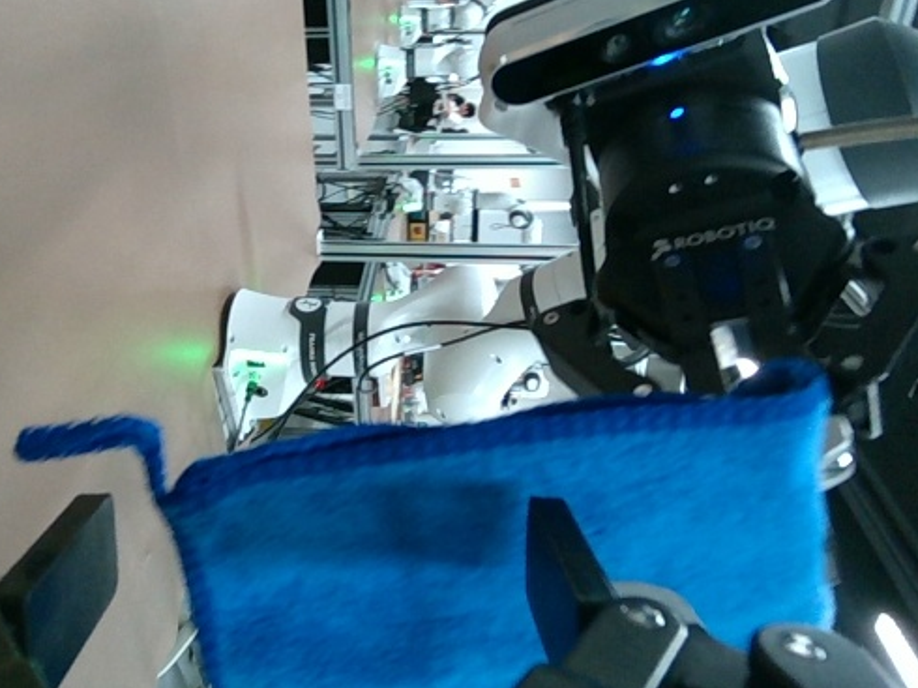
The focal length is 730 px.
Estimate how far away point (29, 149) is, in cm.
56.4
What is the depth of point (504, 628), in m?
0.16
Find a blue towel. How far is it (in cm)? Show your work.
Position in the image: (355, 555)
Edges: (191, 604), (824, 507)
Apparent size = √((824 - 191)² + (604 - 507)²) = 640 px
Physical size ≈ 13.5 cm
Distance = focal length × physical size / apparent size = 730 × 13.5 / 640 = 15.4 cm
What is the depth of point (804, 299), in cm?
21.2
